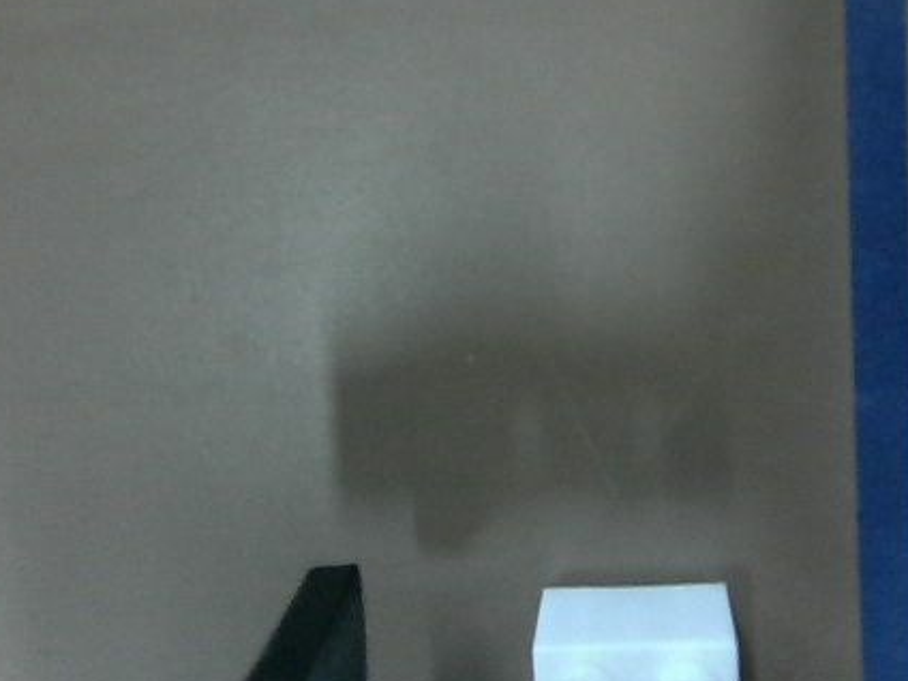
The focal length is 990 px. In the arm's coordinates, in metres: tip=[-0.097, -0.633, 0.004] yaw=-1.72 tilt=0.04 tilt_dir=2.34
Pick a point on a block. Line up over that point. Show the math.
Block: pixel (634, 652)
Going straight down, the gripper lands at: (669, 552)
Error right in the image ≈ -0.006 m
Error up in the image ≈ -0.008 m
Image right, in the arm's axes = (cos(yaw), sin(yaw)) = (cos(-1.72), sin(-1.72)) = (-0.149, -0.989)
Image up, in the arm's axes = (-sin(yaw), cos(yaw)) = (0.989, -0.149)
Move = error right × image right + error up × image up = -0.006 × (-0.149, -0.989) + (-0.008) × (0.989, -0.149) = (-0.007, 0.007) m
Target = tip + move = (-0.097, -0.633) + (-0.007, 0.007) = (-0.104, -0.626) m
Length of the move = √((-0.007)² + 0.007²) = 0.010 m
Lined up before moving (within 0.02 m)? 0.010 < 0.02, so yes
